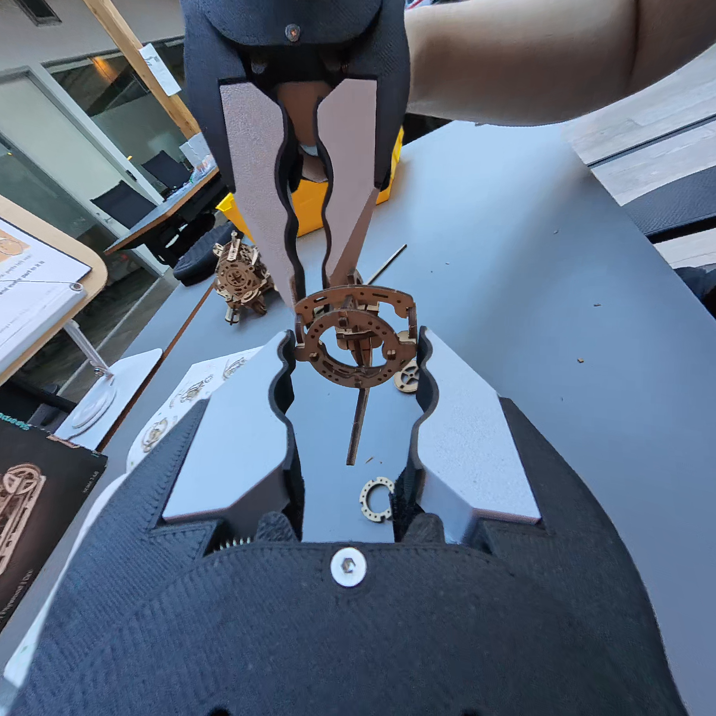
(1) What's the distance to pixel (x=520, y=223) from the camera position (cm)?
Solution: About 28.8 cm from the camera.
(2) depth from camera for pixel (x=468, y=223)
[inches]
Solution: 12.9 in, roughly.
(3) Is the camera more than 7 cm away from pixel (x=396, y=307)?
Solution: yep
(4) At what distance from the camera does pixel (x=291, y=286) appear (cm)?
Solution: Approximately 14.1 cm.
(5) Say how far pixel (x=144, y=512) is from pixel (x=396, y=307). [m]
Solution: approx 0.102 m
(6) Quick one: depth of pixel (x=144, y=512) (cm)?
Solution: Roughly 6.2 cm from the viewpoint.
